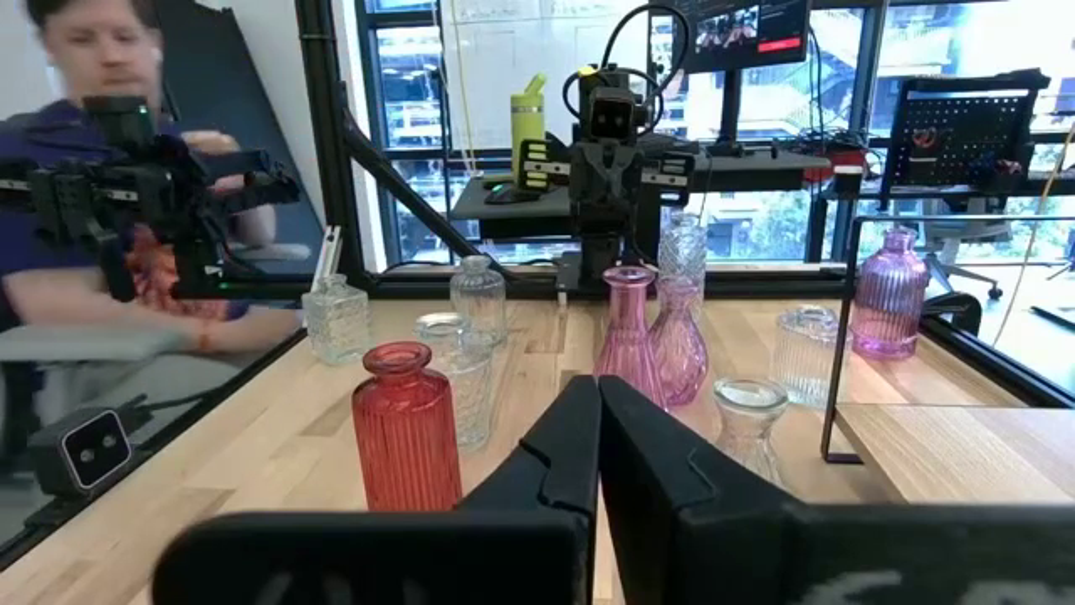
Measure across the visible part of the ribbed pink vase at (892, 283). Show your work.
Actual size ≈ 13.5 cm
Opposite edges: (880, 358), (901, 228)
Apparent size = √((901 - 880)² + (358 - 228)²) = 132 px
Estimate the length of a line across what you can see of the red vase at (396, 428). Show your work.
Actual size ≈ 4.8 cm
Opposite edges: (357, 433), (452, 422)
Apparent size = √((452 - 357)² + (433 - 422)²) = 96 px
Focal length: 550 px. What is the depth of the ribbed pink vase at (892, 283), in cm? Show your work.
Distance = focal length · actual size / apparent size = 550 · 13.5 / 132 = 56.2 cm
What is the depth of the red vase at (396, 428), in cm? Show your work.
Distance = focal length · actual size / apparent size = 550 · 4.8 / 96 = 27.5 cm
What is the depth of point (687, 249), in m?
0.461
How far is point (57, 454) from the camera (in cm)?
35.7
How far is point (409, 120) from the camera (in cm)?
347.0
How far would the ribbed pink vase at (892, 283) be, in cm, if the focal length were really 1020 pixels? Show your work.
Distance = focal length · actual size / apparent size = 1020 · 13.5 / 132 = 104.3 cm
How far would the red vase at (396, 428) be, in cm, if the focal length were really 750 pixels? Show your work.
Distance = focal length · actual size / apparent size = 750 · 4.8 / 96 = 37.5 cm
